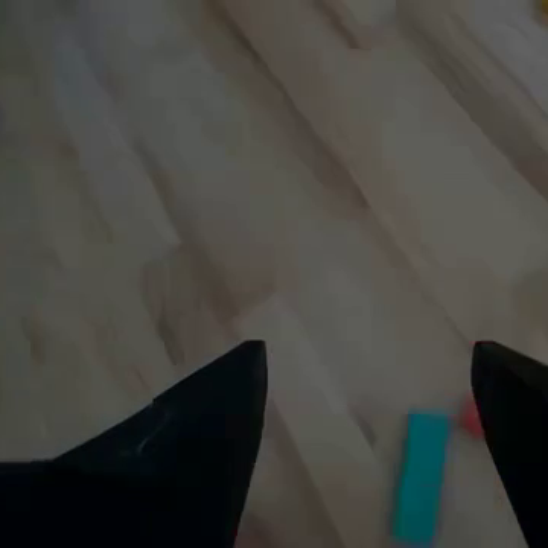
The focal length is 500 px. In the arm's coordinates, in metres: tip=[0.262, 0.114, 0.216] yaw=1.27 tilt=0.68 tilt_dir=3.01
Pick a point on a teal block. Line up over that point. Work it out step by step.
Teal block: pixel (417, 475)
Going straight down, the gripper lands at: (392, 412)
Gap right in the picture ≈ 0.014 m
Gap up in the picture ≈ -0.038 m
Picture right, in the arm's axes = (cos(yaw), sin(yaw)) = (cos(1.27), sin(1.27)) = (0.296, 0.955)
Picture up, in the arm's axes = (-sin(yaw), cos(yaw)) = (-0.955, 0.296)
Move = gap right × picture right + gap up × picture up = 0.014 × (0.296, 0.955) + (-0.038) × (-0.955, 0.296) = (0.040, 0.002) m
Target = tip + move = (0.262, 0.114) + (0.040, 0.002) = (0.302, 0.116) m
Length of the move = √(0.040² + 0.002²) = 0.040 m
Lined up already (within 0.02 m)? 0.040 ≥ 0.02, so no
